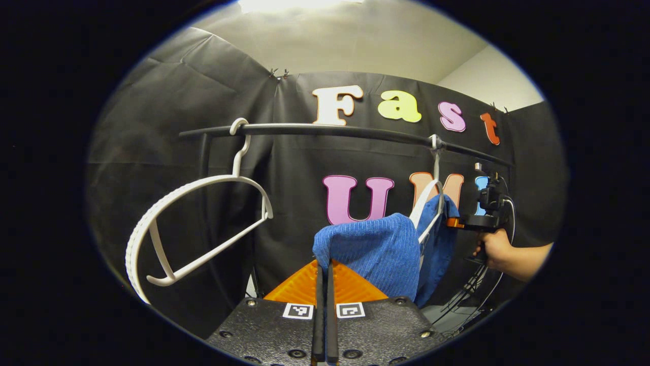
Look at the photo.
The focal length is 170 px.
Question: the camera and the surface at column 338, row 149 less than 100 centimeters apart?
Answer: Yes

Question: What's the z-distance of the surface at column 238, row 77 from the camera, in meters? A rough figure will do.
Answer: 0.55

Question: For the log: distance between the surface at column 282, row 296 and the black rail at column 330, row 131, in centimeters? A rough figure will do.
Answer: 21

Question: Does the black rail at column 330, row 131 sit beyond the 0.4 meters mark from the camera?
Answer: No

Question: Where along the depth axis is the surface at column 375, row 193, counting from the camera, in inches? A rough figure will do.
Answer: 28

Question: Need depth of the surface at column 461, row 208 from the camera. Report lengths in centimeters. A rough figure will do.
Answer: 60

